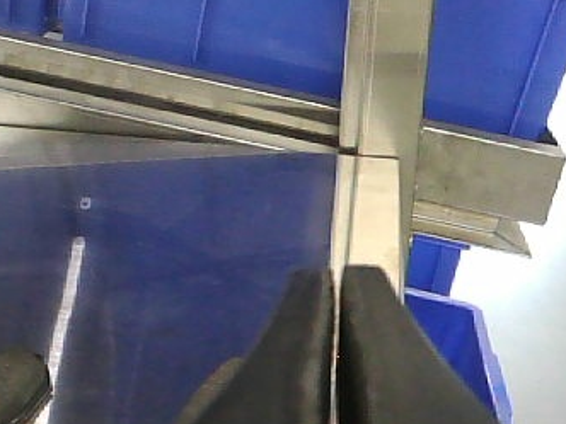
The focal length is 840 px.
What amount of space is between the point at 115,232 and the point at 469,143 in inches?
12.83

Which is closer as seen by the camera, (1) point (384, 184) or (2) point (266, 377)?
(2) point (266, 377)

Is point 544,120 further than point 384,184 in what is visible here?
Yes

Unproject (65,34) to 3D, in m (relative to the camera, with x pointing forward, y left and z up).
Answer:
(0.751, 0.193, 0.158)

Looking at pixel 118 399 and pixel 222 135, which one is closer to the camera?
pixel 118 399

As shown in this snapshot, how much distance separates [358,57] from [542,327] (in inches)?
62.29

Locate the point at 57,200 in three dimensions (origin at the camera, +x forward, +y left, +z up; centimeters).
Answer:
(57.0, 14.8, 0.9)

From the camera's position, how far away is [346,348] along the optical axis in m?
0.104

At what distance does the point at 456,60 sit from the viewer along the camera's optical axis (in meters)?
0.727

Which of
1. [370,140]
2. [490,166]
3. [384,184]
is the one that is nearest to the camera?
[384,184]

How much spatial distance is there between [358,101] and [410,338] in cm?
56.7

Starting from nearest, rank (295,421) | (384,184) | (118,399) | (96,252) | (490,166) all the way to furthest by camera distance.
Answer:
(295,421)
(118,399)
(96,252)
(384,184)
(490,166)

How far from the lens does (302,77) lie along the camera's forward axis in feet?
2.432

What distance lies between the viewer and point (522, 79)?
28.71 inches

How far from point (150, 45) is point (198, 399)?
0.440m

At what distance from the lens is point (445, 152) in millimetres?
717

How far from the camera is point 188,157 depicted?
2.112 ft

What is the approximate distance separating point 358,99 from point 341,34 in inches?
3.71

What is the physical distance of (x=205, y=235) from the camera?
1.753ft

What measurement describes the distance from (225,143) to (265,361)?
1.974 ft

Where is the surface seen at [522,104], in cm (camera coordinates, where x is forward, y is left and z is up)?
(73.8, -21.4, 9.5)

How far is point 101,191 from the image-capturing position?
584 mm

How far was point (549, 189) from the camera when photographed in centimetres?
71.8
